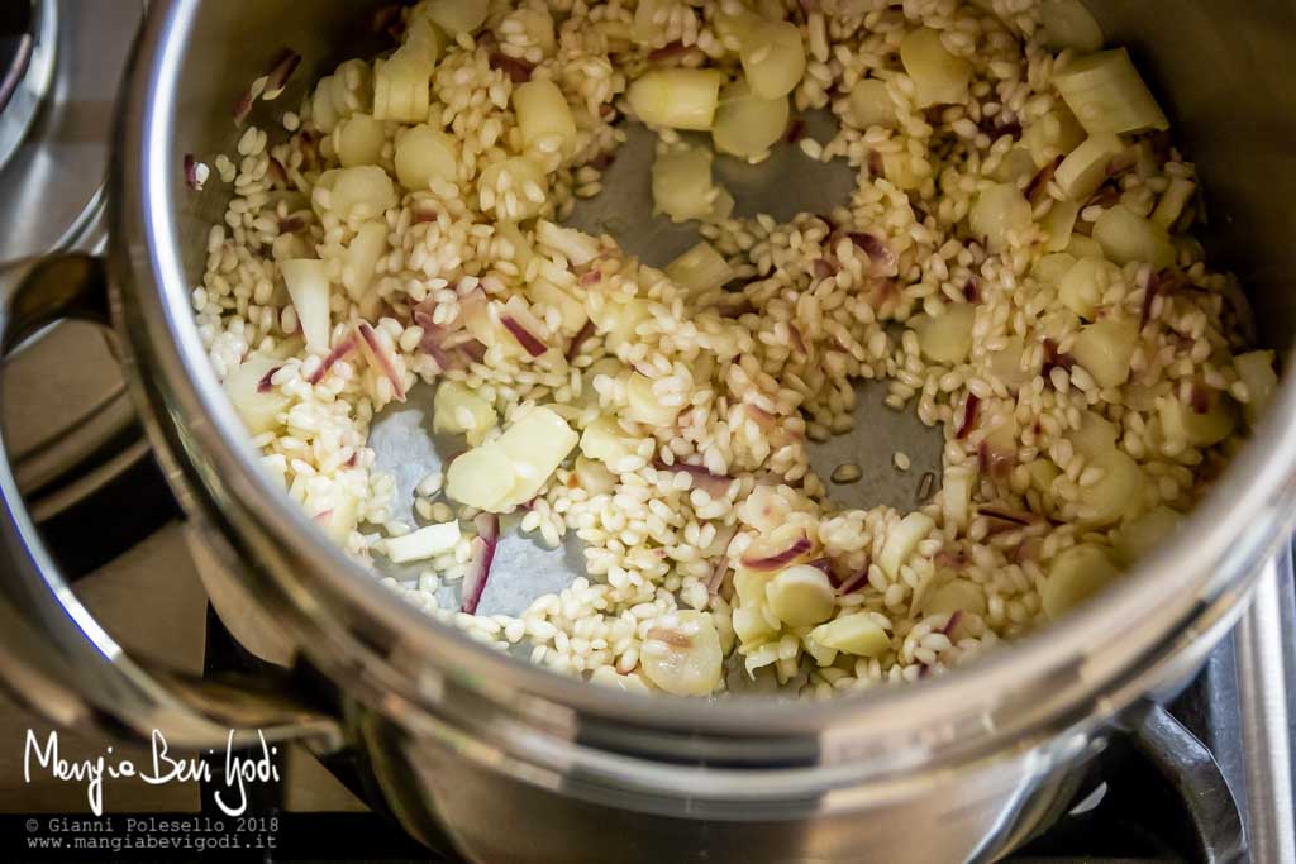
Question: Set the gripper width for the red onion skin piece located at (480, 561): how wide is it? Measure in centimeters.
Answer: Around 0.4cm across.

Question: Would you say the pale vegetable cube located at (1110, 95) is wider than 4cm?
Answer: no

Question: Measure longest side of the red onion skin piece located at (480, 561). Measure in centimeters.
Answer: That's around 2.1cm.

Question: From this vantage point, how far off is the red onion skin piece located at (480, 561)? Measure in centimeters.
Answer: I'd say 40.8cm.

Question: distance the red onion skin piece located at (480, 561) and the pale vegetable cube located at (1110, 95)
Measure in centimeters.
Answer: The distance is about 15.8cm.

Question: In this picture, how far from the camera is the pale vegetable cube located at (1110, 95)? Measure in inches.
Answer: Estimated at 16.3in.

